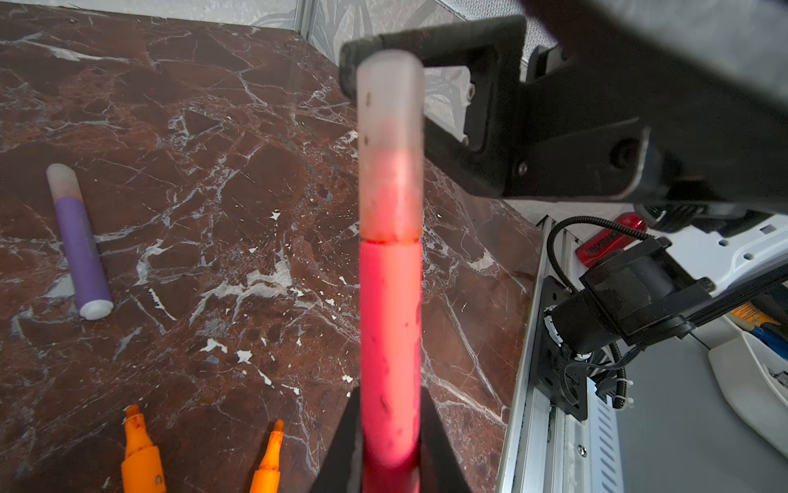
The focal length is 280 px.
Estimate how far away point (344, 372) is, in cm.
23.3
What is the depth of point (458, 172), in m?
0.12
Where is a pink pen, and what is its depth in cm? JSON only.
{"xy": [384, 247], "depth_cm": 5.8}
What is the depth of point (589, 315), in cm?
32.3
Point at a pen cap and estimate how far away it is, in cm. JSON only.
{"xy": [400, 103], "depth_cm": 5.7}
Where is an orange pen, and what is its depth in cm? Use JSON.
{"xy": [266, 475], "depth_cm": 16.5}
